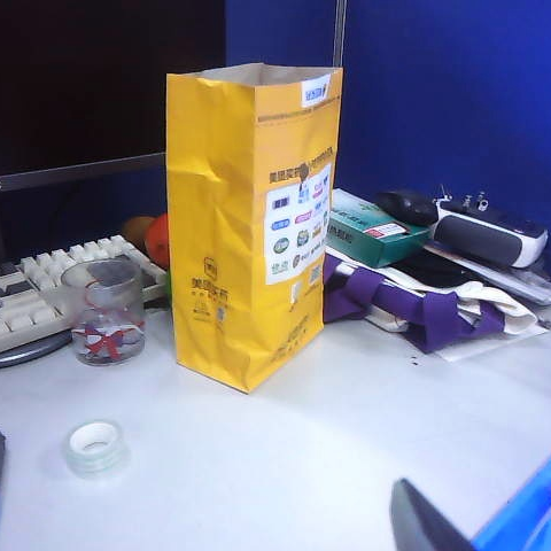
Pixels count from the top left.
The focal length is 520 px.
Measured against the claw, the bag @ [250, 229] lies right.
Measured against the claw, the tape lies left.
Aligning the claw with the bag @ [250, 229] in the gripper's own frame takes 14 mm to the right and 90 mm down.
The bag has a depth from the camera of 418 mm.
